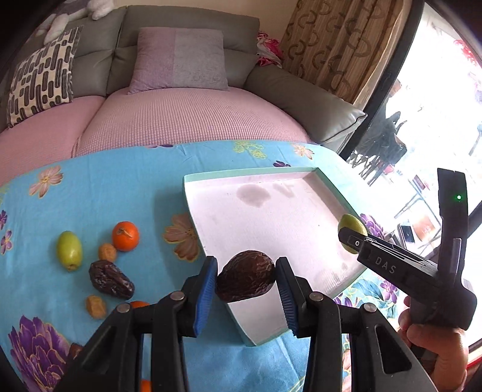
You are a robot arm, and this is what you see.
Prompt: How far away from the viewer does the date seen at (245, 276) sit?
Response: The depth is 10.9 cm.

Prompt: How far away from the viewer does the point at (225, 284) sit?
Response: The depth is 11.1 cm.

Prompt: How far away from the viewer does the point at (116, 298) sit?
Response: The depth is 14.8 cm.

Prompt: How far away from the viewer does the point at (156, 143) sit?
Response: The depth is 35.9 cm.

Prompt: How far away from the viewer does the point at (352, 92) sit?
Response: The depth is 65.1 cm.

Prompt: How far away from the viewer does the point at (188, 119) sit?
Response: The depth is 41.2 cm.

